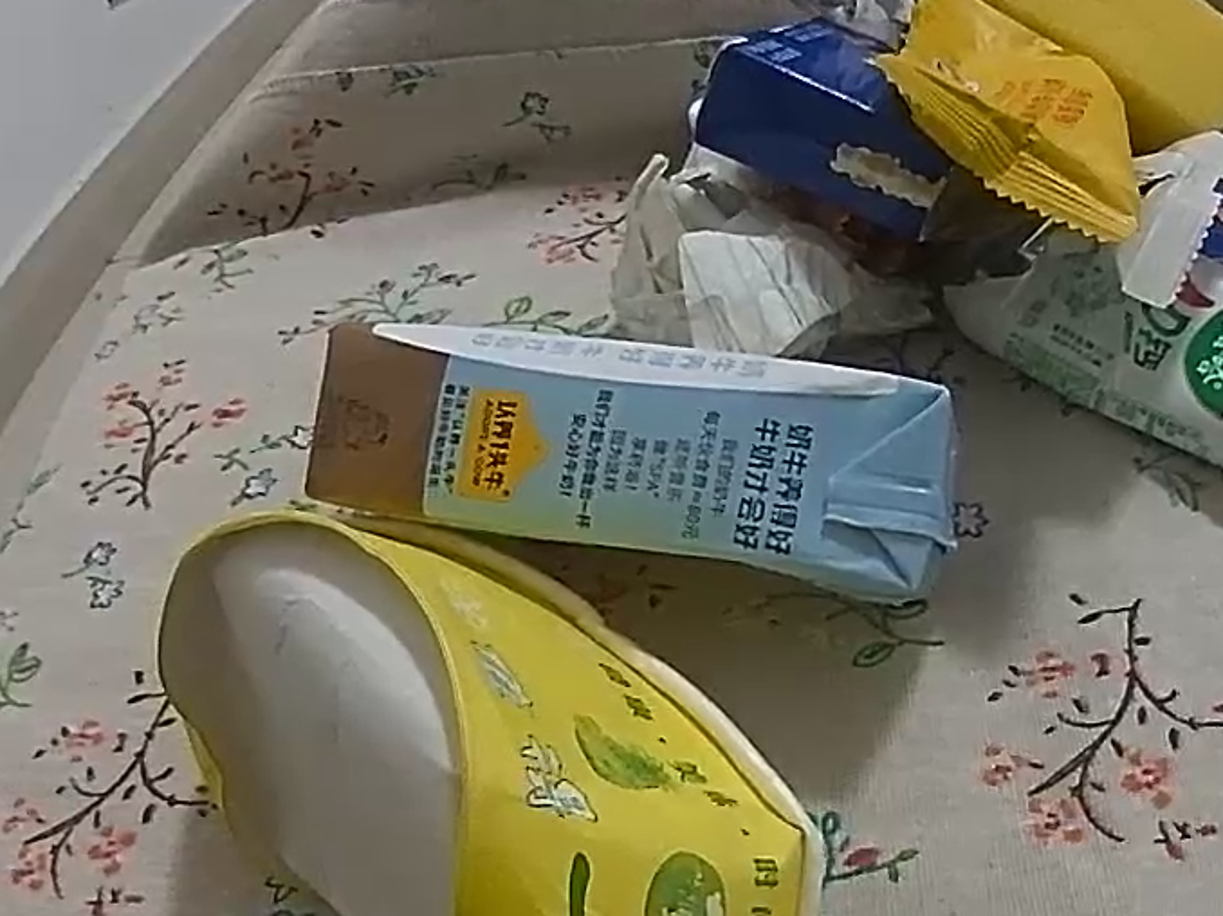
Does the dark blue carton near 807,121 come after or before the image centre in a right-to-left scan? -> Before
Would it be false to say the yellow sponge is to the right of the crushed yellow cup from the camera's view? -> No
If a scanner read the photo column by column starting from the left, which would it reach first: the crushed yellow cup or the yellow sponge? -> The crushed yellow cup
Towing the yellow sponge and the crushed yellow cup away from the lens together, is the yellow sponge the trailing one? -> No
